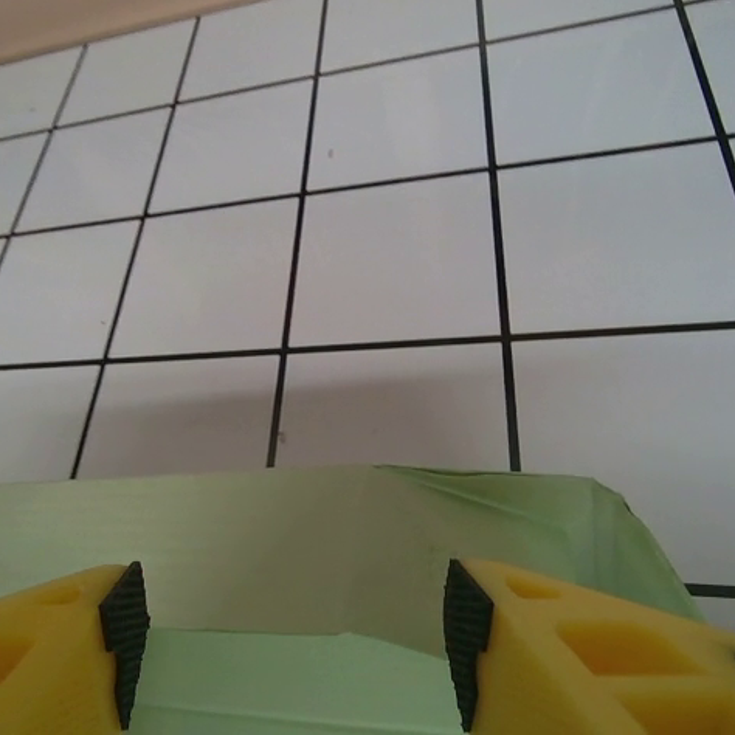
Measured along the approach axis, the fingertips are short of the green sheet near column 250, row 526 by 4 cm.
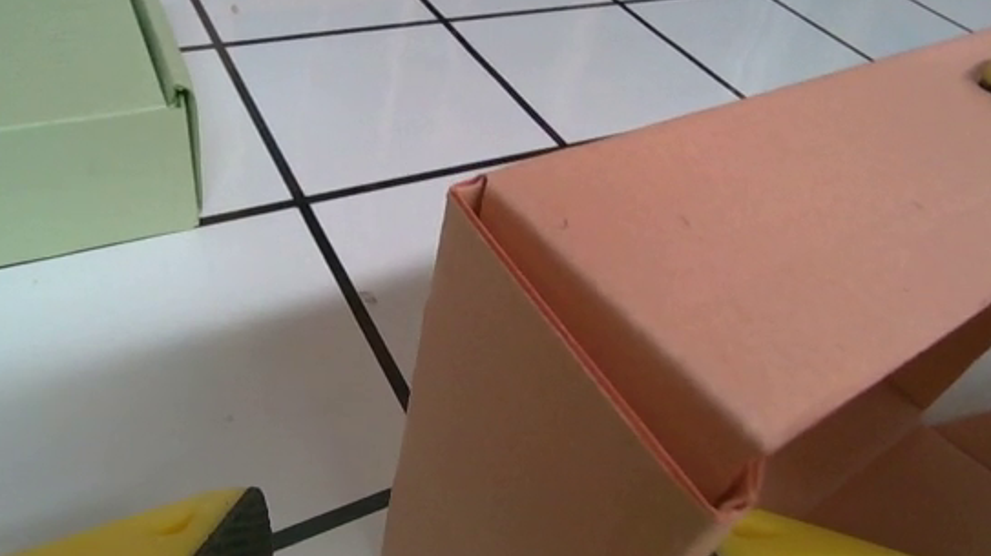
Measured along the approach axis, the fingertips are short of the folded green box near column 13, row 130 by 9 cm.
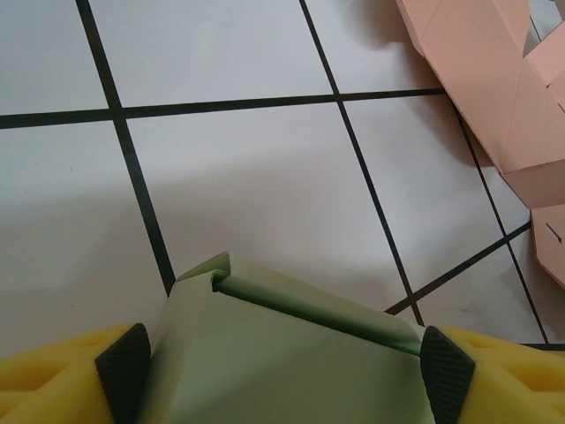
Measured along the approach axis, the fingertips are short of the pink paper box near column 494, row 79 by 20 cm.
